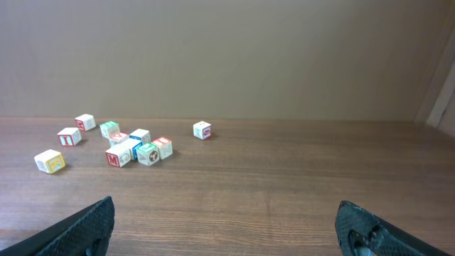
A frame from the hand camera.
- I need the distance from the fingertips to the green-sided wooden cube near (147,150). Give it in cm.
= 36.5
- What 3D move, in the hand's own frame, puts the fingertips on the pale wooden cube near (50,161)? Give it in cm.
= left: 31.4, down: 15.3, forward: 27.1
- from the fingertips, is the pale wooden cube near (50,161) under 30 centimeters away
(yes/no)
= no
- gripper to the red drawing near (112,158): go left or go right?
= left
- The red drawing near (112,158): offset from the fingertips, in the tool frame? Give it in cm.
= left: 21.2, down: 16.0, forward: 29.1
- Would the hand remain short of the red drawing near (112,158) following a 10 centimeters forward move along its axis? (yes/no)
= yes
